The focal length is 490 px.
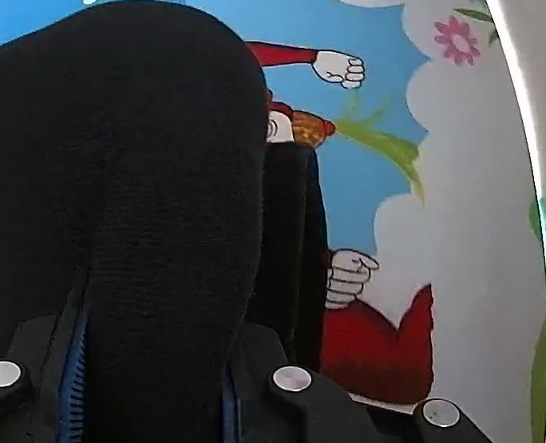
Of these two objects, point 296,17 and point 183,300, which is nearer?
point 183,300

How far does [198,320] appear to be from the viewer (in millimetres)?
97

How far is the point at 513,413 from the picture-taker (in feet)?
0.485

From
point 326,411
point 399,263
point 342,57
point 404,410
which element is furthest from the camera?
point 342,57

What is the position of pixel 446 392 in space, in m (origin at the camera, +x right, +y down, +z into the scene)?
(0.062, 0.058, 0.155)

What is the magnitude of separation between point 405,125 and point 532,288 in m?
0.085

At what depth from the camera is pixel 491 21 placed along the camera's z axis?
21.8 cm

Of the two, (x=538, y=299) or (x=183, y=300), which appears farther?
(x=538, y=299)

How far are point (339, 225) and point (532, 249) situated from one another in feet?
0.255

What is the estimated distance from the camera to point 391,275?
17.4 centimetres

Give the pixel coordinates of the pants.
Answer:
[25,153]

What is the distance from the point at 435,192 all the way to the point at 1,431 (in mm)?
166

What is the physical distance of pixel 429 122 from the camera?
0.199 m

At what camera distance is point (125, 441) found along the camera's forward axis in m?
0.088

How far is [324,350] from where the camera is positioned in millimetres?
165

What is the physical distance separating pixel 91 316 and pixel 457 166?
0.493ft

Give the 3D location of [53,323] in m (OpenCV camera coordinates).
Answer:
(-0.044, 0.022, 0.094)

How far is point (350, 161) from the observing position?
0.196 m
